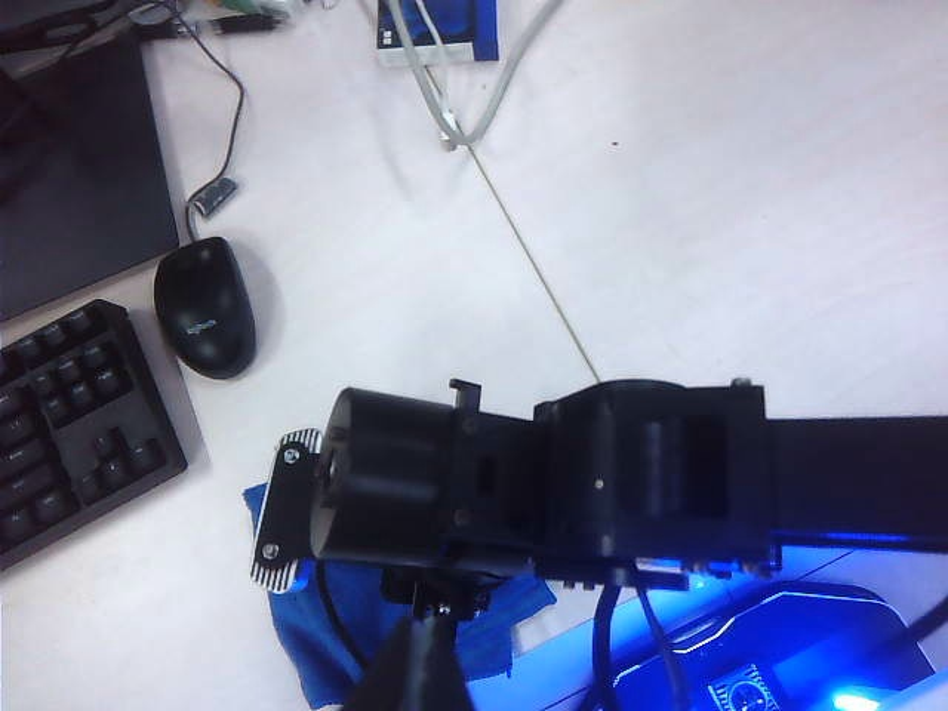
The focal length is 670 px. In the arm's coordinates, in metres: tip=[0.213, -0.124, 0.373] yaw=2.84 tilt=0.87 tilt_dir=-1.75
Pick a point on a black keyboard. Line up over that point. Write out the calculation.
Black keyboard: pixel (86, 436)
Going straight down, the gripper lands at: (542, 616)
Error right in the image ≈ -0.303 m
Error up in the image ≈ 0.105 m
Image right, in the arm's axes = (cos(yaw), sin(yaw)) = (cos(2.84), sin(2.84)) = (-0.955, 0.297)
Image up, in the arm's axes = (-sin(yaw), cos(yaw)) = (-0.297, -0.955)
Move = error right * image right + error up * image up = -0.303 * (-0.955, 0.297) + 0.105 * (-0.297, -0.955) = (0.258, -0.190) m
Target = tip + move = (0.213, -0.124) + (0.258, -0.190) = (0.471, -0.314) m
Length of the move = sqrt(0.258^2 + (-0.190)^2) = 0.320 m
Lined up already (within 0.02 m)? 0.320 >= 0.02, so no
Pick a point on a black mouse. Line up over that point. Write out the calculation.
Black mouse: pixel (202, 304)
Going straight down, the gripper lands at: (542, 616)
Error right in the image ≈ -0.234 m
Error up in the image ≈ 0.196 m
Image right, in the arm's axes = (cos(yaw), sin(yaw)) = (cos(2.84), sin(2.84)) = (-0.955, 0.297)
Image up, in the arm's axes = (-sin(yaw), cos(yaw)) = (-0.297, -0.955)
Move = error right * image right + error up * image up = -0.234 * (-0.955, 0.297) + 0.196 * (-0.297, -0.955) = (0.165, -0.257) m
Target = tip + move = (0.213, -0.124) + (0.165, -0.257) = (0.378, -0.381) m
Length of the move = sqrt(0.165^2 + (-0.257)^2) = 0.305 m
Lined up already (within 0.02 m)? 0.305 >= 0.02, so no
